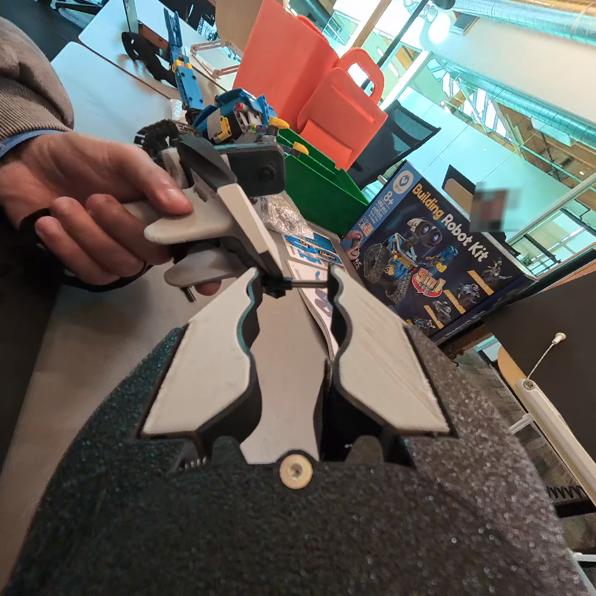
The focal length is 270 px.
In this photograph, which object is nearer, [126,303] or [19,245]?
[19,245]

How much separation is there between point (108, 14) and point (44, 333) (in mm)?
946

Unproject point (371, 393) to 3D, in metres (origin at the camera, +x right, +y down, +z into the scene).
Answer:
(0.019, 0.025, 0.071)

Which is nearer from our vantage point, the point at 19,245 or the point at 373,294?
the point at 19,245

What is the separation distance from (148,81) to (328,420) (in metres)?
0.74

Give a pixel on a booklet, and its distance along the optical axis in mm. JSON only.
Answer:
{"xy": [311, 253], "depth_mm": 536}

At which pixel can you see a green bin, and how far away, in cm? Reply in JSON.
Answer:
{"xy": [318, 186], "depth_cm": 56.7}

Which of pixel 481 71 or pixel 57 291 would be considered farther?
pixel 481 71

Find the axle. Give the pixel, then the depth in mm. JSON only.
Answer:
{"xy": [308, 282], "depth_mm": 145}

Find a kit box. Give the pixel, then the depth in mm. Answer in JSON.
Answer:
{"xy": [431, 253], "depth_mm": 483}

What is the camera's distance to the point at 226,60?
1157 millimetres

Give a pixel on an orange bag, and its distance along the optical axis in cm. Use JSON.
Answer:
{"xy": [308, 87], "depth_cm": 63.4}

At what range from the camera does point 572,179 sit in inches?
134.94

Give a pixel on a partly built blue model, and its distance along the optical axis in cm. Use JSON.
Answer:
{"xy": [234, 116], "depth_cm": 33.2}

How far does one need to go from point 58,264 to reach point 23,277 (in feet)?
0.09

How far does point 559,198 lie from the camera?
130.84 inches

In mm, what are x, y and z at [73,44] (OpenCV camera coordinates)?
(-389, -441, 476)

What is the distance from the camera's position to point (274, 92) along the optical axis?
2.261ft

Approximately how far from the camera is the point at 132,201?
184 millimetres

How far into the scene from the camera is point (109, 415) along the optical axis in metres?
0.07

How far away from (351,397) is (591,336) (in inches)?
18.45

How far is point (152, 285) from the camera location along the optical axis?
0.26 metres

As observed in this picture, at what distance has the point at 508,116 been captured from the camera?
13.053 feet
